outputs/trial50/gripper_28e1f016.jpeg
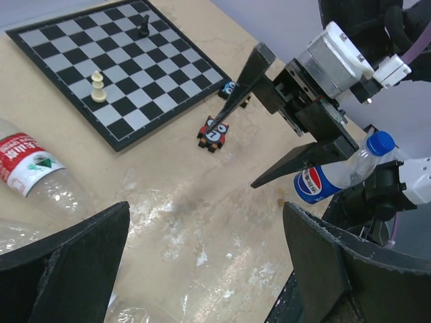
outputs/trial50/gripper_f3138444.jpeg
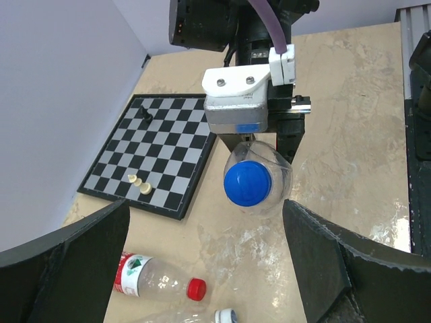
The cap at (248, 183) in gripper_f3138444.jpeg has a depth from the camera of 171 mm.
